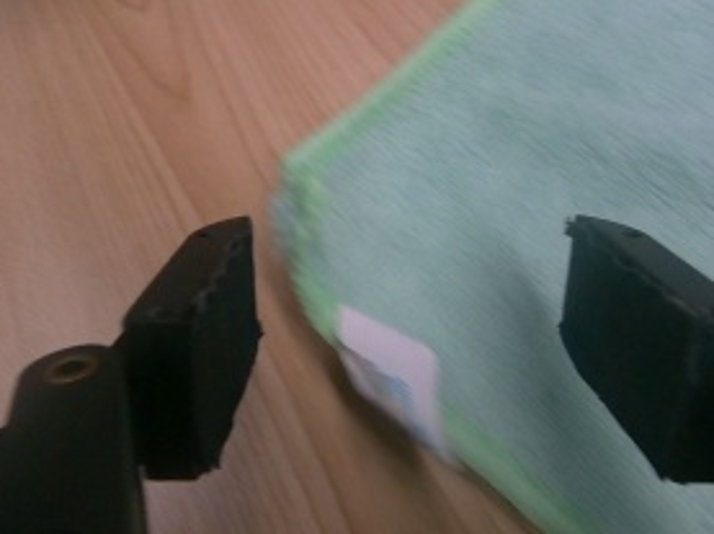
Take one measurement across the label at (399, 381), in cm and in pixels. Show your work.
True span ≈ 1.6 cm
Edges: (380, 406), (427, 347)
Span in pixels = √((427 - 380)² + (406 - 347)²) = 75 px
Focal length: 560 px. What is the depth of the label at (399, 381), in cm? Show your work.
Distance from the camera = focal length × true span / span in pixels = 560 × 1.6 / 75 = 11.9 cm
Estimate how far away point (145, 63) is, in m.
0.167
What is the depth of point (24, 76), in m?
0.171
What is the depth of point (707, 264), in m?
0.124
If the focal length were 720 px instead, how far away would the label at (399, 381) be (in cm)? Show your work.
Distance from the camera = focal length × true span / span in pixels = 720 × 1.6 / 75 = 15.4 cm
